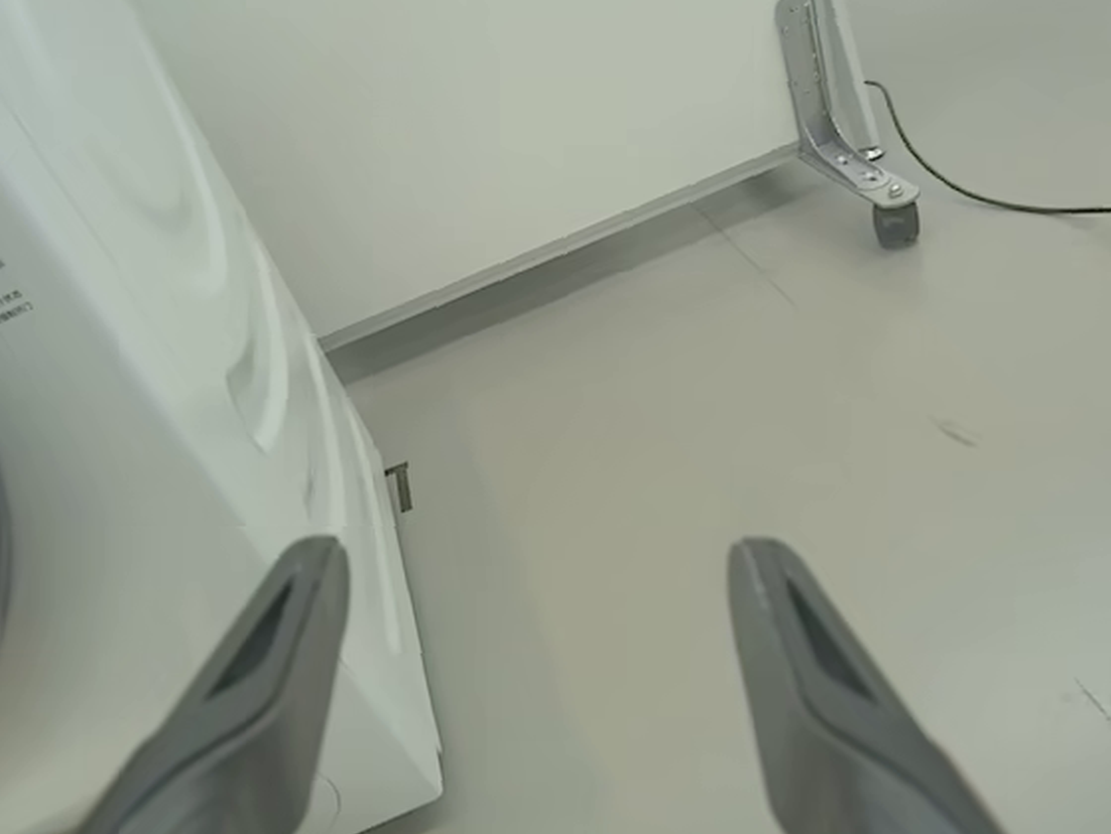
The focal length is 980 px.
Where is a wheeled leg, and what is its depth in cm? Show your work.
Pixel: (865, 177)
Edges: (780, 36), (903, 247)
Size in pixels = sqrt((903 - 780)**2 + (247 - 36)**2) = 244 px
Actual size ~ 25.4 cm
Depth = focal length * actual size / size in pixels = 980 * 25.4 / 244 = 102.0 cm
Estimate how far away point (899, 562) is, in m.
0.677
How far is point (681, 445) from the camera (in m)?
0.852
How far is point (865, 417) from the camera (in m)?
0.804
